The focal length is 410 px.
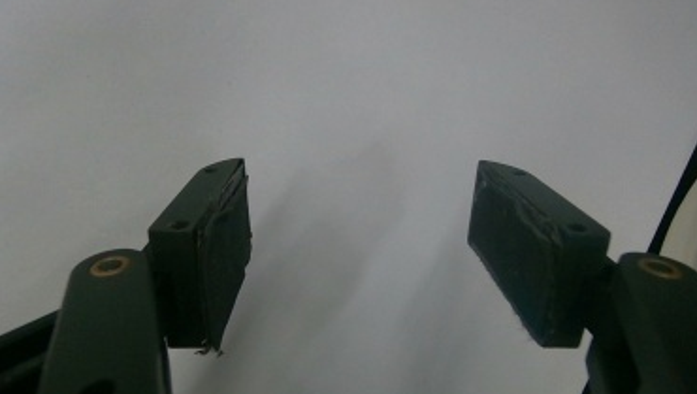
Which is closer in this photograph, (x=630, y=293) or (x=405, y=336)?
(x=630, y=293)

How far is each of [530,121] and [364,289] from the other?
90 mm

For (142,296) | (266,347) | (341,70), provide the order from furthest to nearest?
(341,70), (266,347), (142,296)

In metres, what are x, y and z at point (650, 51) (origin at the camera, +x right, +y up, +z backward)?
(0.127, 0.061, -0.174)

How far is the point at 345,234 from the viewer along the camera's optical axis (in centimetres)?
13.6

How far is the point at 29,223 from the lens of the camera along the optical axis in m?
0.119

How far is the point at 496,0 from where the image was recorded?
0.164 metres

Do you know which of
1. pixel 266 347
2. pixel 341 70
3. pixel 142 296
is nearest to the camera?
pixel 142 296

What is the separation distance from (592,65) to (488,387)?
0.131 metres

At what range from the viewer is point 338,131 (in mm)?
142

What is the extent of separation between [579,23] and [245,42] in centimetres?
13.5

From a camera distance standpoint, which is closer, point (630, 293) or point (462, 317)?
point (630, 293)

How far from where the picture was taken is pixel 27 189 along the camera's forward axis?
120 mm

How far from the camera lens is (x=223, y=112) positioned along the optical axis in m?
0.135

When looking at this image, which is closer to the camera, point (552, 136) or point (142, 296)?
point (142, 296)

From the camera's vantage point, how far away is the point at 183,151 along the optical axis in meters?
0.131

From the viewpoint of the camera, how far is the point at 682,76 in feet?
0.574

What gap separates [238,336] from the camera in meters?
0.124

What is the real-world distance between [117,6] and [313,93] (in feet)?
0.237

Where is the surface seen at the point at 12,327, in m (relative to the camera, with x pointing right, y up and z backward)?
(-0.096, -0.037, -0.113)

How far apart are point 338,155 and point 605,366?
0.095 m

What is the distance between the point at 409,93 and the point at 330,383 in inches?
4.03

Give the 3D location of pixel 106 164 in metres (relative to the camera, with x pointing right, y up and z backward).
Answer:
(-0.076, 0.010, -0.126)
